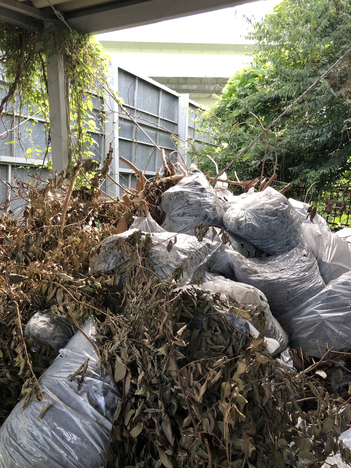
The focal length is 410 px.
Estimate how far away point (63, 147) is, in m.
2.874
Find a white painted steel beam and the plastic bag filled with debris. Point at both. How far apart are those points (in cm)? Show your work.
White painted steel beam: pixel (57, 112), depth ≈ 282.9 cm
Plastic bag filled with debris: pixel (160, 254), depth ≈ 168.1 cm
Difference in the image plane ≈ 117.3 cm
Depth difference = 282.9 − 168.1 = 114.8 cm
Total distance = √(difference in the image plane² + depth difference²) = √(117.3² + 114.8²) = 164.1 cm
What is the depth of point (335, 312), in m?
1.737
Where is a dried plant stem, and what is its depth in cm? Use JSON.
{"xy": [22, 334], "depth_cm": 142.8}
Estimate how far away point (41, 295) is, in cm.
160.8
